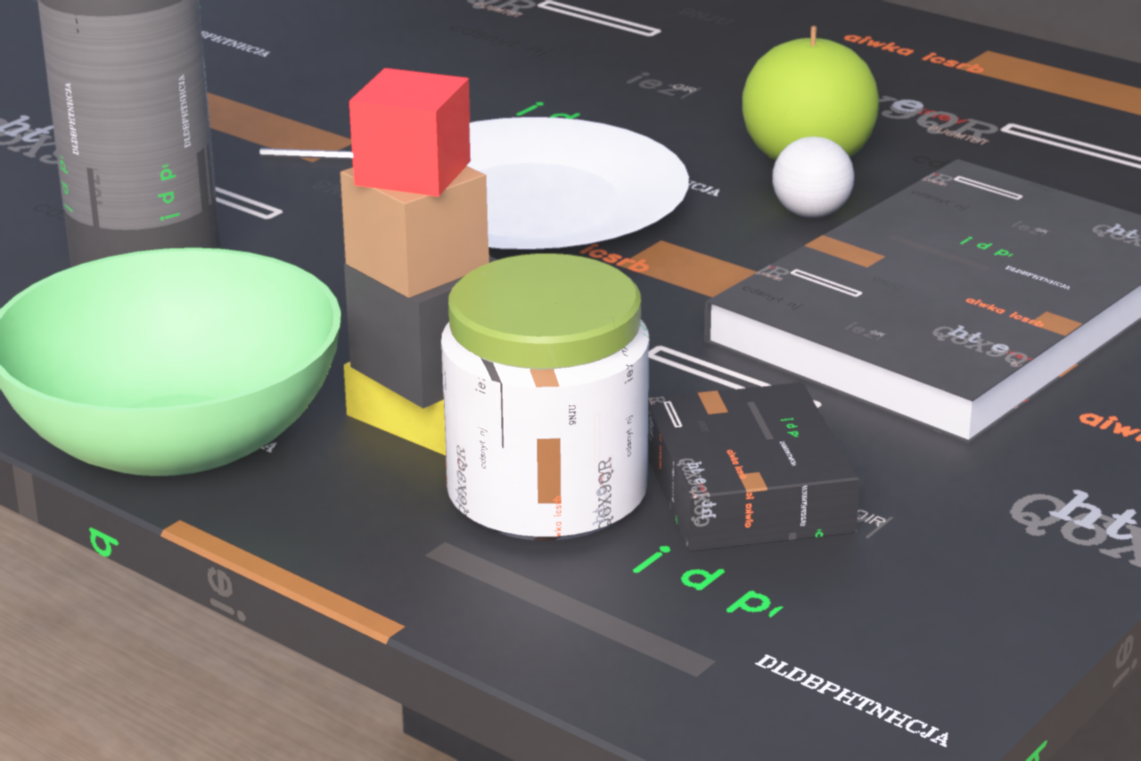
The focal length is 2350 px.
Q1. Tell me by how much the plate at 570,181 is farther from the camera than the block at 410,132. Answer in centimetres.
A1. 31.0 cm

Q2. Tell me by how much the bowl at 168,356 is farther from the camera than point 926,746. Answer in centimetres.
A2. 23.7 cm

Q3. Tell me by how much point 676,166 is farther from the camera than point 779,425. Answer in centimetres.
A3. 26.9 cm

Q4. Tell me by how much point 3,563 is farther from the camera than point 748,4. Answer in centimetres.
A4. 99.4 cm

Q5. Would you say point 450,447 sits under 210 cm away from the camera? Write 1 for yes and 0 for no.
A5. 1

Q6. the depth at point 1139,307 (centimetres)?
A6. 114.0 cm

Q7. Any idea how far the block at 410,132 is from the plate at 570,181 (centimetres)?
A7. 31.7 cm

